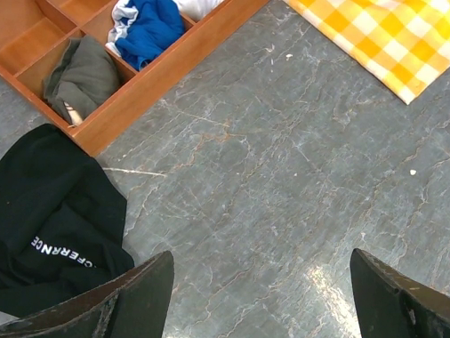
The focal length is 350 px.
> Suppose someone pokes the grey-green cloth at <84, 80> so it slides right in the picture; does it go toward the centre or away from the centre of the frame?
Toward the centre
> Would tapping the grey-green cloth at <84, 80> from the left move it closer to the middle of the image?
Yes
